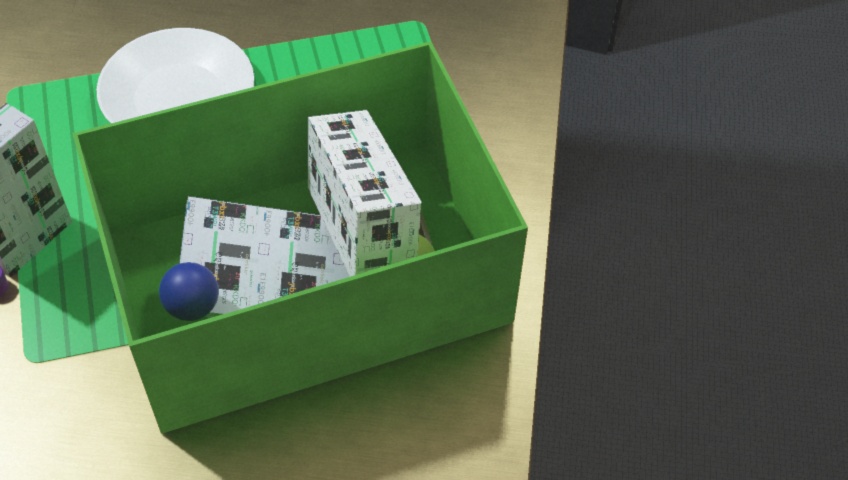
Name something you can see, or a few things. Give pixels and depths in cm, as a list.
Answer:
- plate (170, 72): 145.9 cm

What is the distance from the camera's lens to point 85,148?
120.1 centimetres

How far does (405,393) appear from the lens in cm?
121.4

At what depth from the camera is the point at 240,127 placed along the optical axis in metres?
1.26

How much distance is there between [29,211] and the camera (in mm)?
1256

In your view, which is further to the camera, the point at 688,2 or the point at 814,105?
the point at 688,2

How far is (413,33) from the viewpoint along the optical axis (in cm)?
151.0

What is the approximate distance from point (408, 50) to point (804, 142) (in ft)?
4.61

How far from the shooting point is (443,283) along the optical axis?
114.9 cm

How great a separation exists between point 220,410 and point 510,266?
1.055ft

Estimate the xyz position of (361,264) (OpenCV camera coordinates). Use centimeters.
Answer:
(-6.0, 2.4, 115.3)

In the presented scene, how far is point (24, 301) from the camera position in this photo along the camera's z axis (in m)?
1.27

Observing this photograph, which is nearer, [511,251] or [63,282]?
[511,251]

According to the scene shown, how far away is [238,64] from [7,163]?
0.35 metres

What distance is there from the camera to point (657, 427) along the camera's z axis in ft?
6.71

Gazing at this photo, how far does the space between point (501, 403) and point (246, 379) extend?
0.845 ft

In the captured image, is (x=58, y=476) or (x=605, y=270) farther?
(x=605, y=270)

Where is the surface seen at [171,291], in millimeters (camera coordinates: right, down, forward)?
(-238, 49, 1127)
